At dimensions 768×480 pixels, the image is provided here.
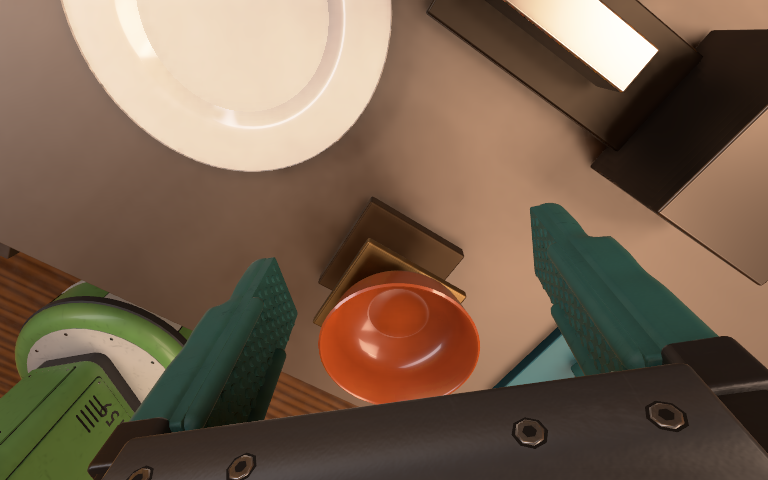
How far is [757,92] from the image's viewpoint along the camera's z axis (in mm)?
226

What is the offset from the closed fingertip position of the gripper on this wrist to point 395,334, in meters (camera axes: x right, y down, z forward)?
(0.001, 0.066, 0.166)

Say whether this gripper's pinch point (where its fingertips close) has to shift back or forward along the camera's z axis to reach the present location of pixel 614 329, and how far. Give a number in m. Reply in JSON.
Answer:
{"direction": "back", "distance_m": 0.070}

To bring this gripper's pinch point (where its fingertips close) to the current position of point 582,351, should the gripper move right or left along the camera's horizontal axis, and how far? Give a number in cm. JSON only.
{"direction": "right", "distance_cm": 4.5}

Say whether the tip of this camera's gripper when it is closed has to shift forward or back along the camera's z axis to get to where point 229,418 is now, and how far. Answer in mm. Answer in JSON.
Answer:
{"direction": "back", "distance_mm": 48}

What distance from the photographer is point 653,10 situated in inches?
11.15

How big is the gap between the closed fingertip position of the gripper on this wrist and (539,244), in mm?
49

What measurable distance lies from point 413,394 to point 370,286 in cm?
10.5

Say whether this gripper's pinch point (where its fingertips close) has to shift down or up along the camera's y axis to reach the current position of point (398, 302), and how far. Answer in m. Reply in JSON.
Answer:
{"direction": "down", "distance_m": 0.038}

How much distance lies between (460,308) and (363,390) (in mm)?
104

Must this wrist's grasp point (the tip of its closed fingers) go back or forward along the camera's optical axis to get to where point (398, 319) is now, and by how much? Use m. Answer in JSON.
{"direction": "forward", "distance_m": 0.159}

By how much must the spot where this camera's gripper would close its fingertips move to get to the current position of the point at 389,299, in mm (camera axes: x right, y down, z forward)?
(-4, 36, 150)

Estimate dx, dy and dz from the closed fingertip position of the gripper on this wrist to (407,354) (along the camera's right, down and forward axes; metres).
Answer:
(0.011, 0.082, 0.166)

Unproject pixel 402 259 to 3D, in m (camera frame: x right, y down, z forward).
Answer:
(0.014, 0.014, 0.297)

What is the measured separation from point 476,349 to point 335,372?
101 millimetres

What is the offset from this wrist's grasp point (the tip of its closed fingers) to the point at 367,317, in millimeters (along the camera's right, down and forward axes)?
(-21, 51, 159)

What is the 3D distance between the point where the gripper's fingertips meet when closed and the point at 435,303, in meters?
0.155

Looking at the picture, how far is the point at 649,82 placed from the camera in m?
0.288

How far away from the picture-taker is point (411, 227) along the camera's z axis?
350 mm

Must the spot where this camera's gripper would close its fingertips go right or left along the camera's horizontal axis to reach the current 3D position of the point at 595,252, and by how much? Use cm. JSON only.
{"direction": "right", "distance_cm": 4.8}
